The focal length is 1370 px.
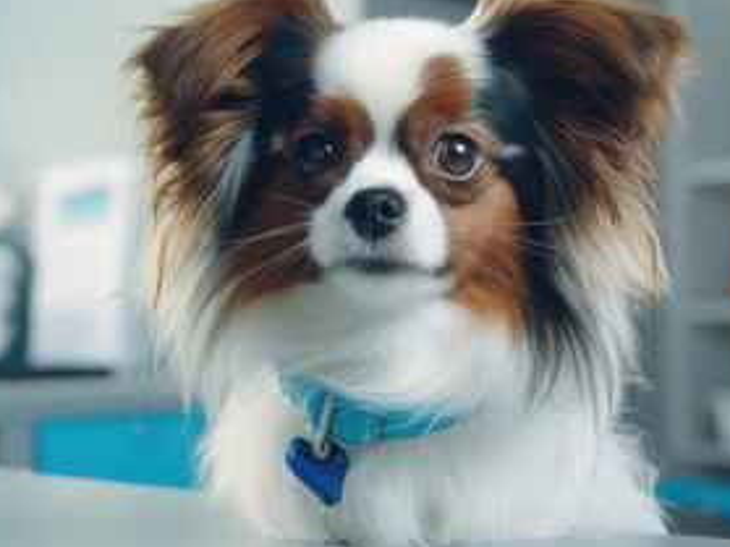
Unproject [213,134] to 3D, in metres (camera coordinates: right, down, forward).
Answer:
(-0.09, -0.09, 0.85)

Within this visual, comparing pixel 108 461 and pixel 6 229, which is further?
pixel 6 229

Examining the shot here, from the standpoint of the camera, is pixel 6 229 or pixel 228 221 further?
pixel 6 229

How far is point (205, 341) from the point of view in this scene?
2.87ft

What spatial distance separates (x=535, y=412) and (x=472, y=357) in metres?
0.06

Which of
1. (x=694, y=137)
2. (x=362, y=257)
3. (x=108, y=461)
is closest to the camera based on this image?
(x=362, y=257)

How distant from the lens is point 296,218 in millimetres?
829

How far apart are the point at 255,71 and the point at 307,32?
0.04 m

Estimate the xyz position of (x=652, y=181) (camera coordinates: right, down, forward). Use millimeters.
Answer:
(176, -56, 852)

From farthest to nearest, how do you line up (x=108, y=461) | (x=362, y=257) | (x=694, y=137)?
(x=694, y=137) > (x=108, y=461) > (x=362, y=257)

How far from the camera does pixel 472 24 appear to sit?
33.9 inches

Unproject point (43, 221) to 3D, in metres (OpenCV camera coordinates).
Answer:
(-0.82, -0.13, 3.45)

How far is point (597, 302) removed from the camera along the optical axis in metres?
0.85

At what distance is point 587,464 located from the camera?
884mm

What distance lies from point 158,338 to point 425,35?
27 cm

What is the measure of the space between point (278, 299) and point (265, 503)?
5.0 inches

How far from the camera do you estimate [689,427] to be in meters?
3.67

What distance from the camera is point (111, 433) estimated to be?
8.68ft

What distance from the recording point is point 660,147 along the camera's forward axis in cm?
85

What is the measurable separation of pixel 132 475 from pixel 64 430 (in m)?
0.20

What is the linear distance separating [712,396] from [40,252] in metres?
1.81

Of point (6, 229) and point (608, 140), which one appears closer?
point (608, 140)

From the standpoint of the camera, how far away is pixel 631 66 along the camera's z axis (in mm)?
815
